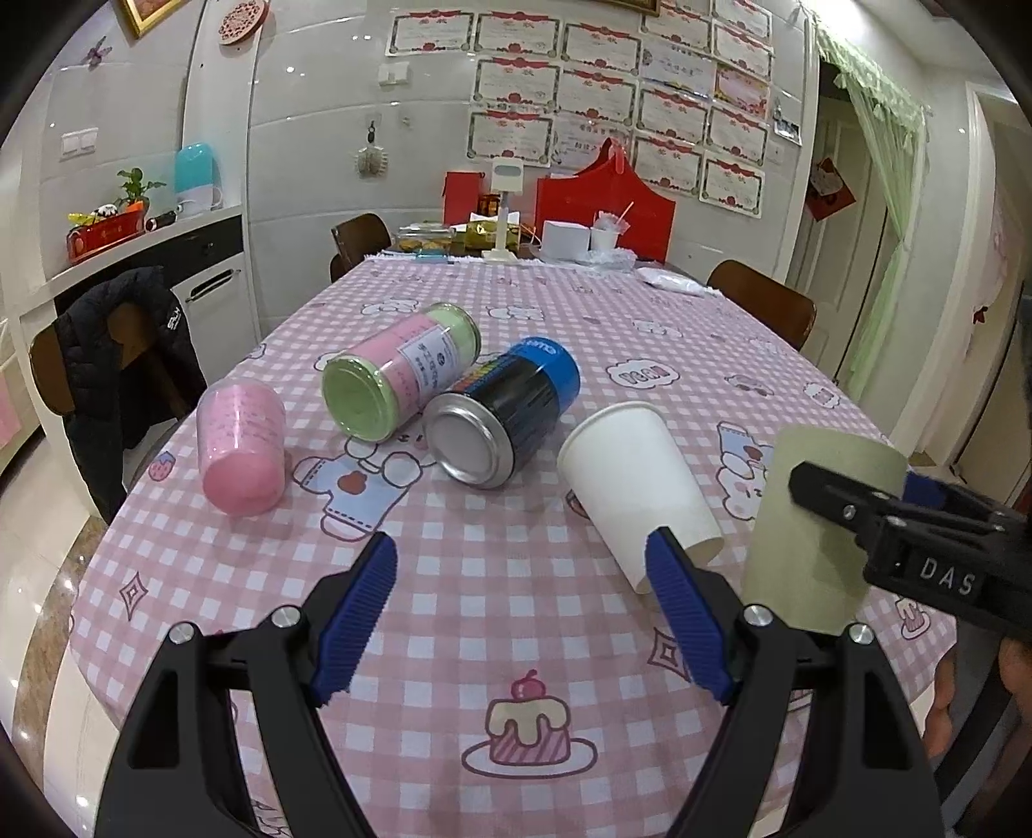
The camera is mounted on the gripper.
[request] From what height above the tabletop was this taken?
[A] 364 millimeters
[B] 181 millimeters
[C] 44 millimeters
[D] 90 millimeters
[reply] B
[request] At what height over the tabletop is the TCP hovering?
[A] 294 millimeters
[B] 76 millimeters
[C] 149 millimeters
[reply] B
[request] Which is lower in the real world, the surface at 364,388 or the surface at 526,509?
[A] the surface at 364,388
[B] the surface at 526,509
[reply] B
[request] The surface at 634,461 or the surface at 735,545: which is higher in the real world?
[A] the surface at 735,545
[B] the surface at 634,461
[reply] B
